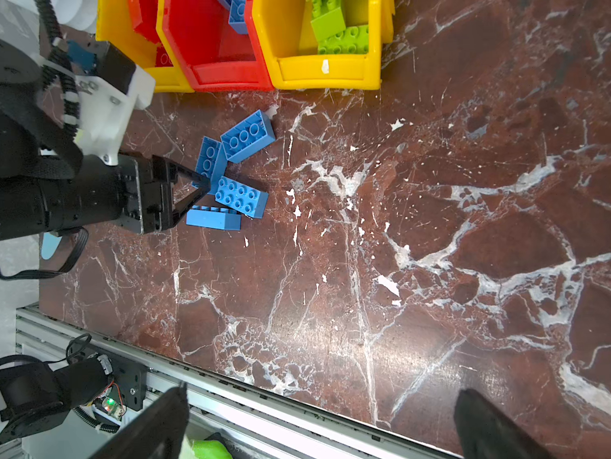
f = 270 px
Direction in the image for moving the blue lego at (250, 135) to the blue brick at (218, 218)? Answer up or down.
down
So the gripper opens to 1 inch. Is the blue lego at (250, 135) too wide for it? True or false?
true
To bring the blue brick at (218, 218) over to the yellow bin at (299, 69), does the robot need to move it down or up in the image?
up
